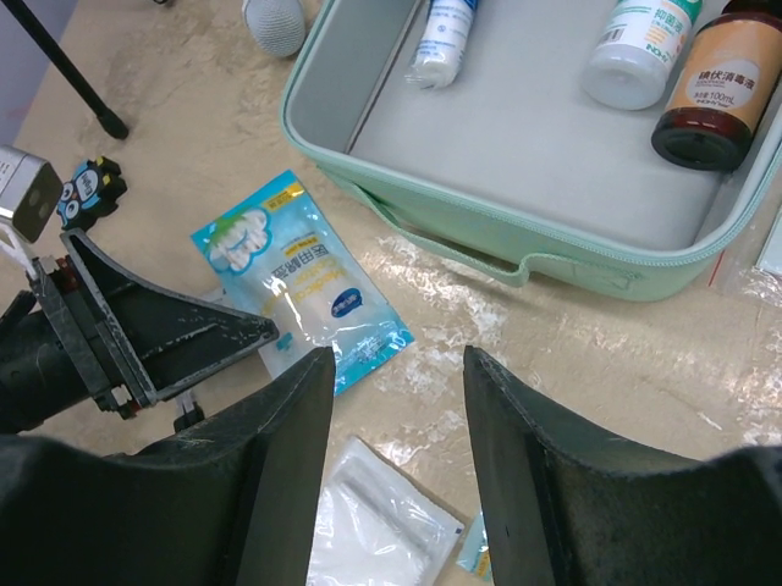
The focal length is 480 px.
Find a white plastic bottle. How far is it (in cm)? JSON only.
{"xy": [642, 42], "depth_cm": 24.8}
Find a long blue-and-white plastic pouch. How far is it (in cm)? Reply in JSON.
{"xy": [281, 261], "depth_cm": 34.2}
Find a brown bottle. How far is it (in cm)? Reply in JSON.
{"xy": [706, 127], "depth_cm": 23.0}
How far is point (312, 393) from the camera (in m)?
0.11
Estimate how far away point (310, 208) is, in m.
0.36
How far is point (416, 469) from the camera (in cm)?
29.9
